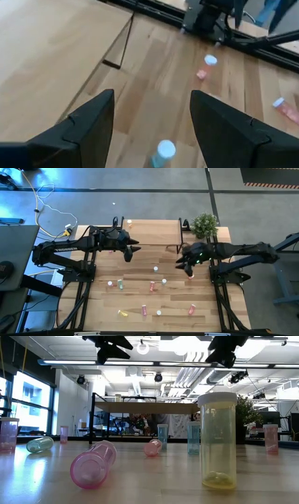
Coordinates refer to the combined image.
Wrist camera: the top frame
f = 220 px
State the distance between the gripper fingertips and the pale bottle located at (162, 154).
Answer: roughly 9 in
